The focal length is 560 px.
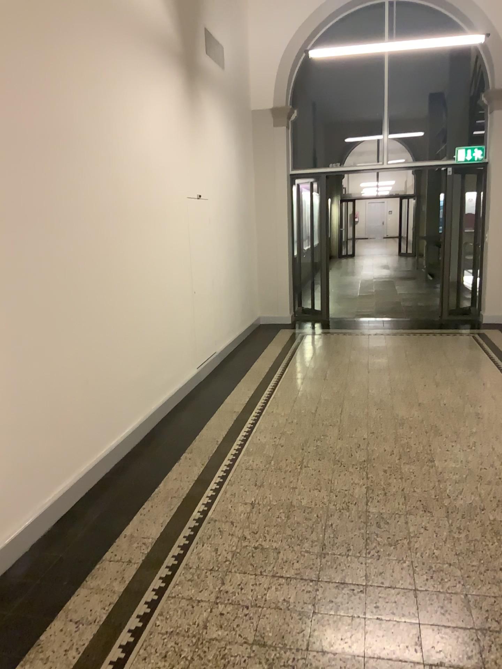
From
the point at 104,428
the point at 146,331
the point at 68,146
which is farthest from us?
the point at 146,331

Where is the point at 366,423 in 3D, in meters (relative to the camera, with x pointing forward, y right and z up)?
(4.11, 0.86, -0.71)

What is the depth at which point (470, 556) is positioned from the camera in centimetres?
248

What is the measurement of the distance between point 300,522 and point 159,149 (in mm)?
3115

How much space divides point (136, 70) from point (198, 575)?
336cm

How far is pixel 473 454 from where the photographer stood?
3508mm

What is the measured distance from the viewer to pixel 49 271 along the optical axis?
2881 millimetres

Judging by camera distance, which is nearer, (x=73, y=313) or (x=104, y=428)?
(x=73, y=313)

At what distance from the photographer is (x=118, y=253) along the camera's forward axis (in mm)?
3676

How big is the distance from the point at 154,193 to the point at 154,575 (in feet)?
9.47

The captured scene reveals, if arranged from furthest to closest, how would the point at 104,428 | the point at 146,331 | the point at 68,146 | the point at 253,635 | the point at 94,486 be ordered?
the point at 146,331
the point at 104,428
the point at 94,486
the point at 68,146
the point at 253,635

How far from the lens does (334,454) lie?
11.8 feet

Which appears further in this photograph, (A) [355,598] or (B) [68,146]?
(B) [68,146]

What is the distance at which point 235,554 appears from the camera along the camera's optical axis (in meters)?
2.56

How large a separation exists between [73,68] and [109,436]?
7.24 feet

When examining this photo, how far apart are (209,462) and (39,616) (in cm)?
149

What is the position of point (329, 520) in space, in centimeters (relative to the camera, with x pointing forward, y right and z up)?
(282, 40, -98)

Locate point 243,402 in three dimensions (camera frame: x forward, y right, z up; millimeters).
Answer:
(4648, -56, -629)

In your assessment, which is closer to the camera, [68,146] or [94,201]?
[68,146]

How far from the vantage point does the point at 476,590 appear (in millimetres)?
2260

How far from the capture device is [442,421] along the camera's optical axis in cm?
410

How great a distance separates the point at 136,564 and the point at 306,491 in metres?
1.04

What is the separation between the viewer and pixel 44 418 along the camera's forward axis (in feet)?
9.37
